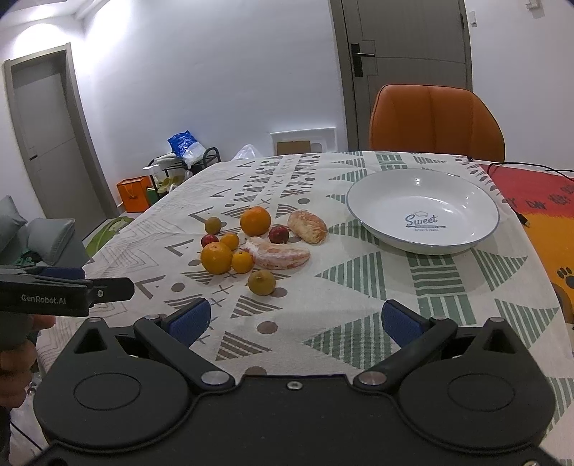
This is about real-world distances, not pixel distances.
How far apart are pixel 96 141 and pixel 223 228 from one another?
8.843 feet

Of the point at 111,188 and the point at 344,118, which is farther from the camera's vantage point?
the point at 111,188

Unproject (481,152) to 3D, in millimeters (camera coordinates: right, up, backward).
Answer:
(605, 274, -680)

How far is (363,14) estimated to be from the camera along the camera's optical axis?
1.200m

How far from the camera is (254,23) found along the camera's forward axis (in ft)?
4.478

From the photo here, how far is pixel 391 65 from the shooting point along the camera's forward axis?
1.357 metres

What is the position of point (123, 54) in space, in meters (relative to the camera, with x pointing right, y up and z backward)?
(-1.518, 1.618, -1.586)

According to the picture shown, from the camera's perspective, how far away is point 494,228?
9.29 inches

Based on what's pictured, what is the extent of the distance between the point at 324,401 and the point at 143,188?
2.617 meters

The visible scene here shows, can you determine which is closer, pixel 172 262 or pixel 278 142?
pixel 172 262

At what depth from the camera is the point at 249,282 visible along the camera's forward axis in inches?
10.46

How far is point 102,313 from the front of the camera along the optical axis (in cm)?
26.7

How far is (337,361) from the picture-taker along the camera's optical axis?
7.67 inches

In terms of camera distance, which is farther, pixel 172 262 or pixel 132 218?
pixel 132 218

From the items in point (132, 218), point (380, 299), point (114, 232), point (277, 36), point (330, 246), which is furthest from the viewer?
point (132, 218)

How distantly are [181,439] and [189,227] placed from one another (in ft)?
1.350

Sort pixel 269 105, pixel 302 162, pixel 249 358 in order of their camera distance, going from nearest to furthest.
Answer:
pixel 249 358 → pixel 302 162 → pixel 269 105

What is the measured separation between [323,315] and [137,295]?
9.12 inches

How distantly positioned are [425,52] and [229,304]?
5.927 ft

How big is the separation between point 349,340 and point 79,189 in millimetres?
2924

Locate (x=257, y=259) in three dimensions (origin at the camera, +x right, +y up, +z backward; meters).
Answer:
(-0.042, -0.026, -0.304)

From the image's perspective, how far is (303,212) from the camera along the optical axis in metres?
0.364

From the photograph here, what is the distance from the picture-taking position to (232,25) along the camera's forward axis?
1.391 metres
